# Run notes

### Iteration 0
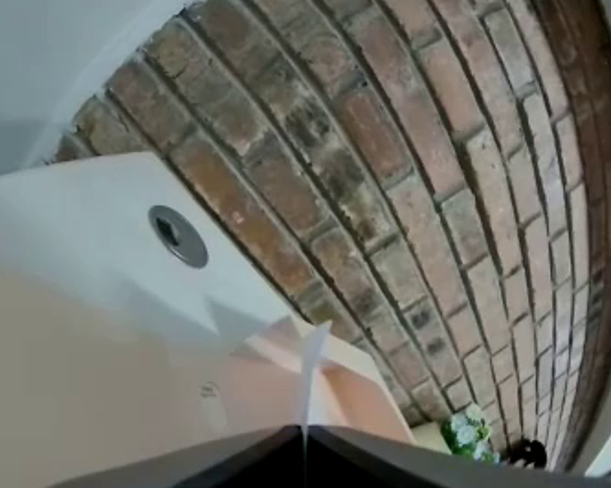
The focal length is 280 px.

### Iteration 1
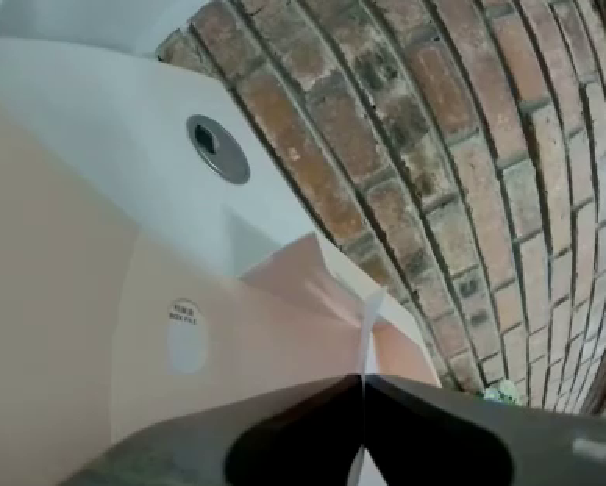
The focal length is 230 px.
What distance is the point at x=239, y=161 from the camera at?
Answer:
around 19.7 centimeters
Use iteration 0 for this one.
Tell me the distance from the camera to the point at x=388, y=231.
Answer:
around 34.8 centimeters
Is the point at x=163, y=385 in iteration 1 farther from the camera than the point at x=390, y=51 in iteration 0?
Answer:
nope
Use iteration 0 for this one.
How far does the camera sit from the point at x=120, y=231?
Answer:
around 15.7 centimeters
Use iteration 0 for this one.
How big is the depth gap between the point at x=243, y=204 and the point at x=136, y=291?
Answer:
around 17.3 centimeters
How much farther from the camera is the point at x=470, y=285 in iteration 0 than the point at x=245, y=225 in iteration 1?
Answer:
23.4 centimeters
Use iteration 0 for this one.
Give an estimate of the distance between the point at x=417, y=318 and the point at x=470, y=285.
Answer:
around 10.0 centimeters
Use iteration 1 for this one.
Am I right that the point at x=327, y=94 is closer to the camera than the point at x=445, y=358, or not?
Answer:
yep
